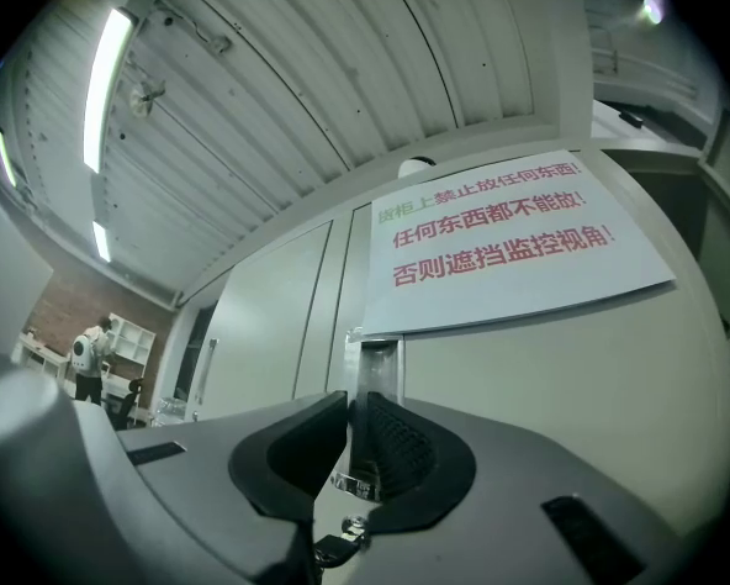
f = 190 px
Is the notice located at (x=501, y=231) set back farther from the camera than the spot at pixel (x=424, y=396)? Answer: yes
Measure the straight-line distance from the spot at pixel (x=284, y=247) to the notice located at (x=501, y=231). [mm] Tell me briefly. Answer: Approximately 265 millimetres.
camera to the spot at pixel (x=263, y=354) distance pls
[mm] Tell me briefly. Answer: 170 millimetres or so.
